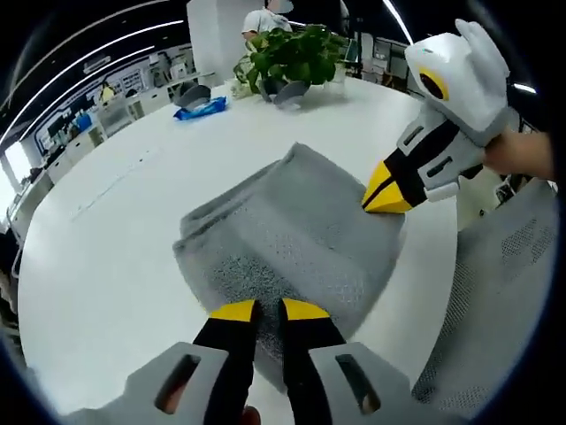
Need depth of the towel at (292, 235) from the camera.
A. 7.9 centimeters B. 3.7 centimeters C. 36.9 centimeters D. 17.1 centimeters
D
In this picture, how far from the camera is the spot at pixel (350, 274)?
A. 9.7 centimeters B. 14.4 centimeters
B
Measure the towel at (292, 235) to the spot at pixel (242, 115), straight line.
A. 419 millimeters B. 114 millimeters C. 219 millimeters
A
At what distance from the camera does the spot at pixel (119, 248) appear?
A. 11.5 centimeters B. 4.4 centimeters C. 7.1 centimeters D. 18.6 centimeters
D
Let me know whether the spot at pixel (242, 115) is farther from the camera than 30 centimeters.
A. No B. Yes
B
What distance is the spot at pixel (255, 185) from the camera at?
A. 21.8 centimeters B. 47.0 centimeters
A
